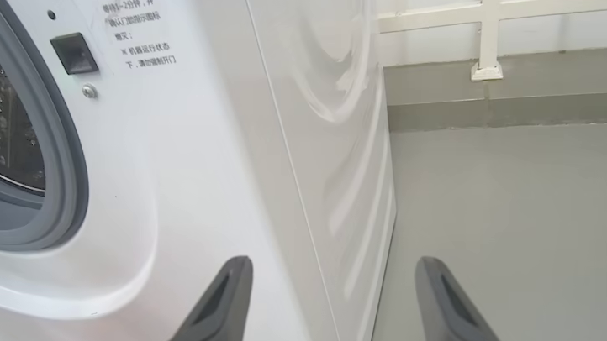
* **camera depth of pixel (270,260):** 10.3 inches
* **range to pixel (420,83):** 37.9 inches
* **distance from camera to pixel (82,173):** 11.7 inches
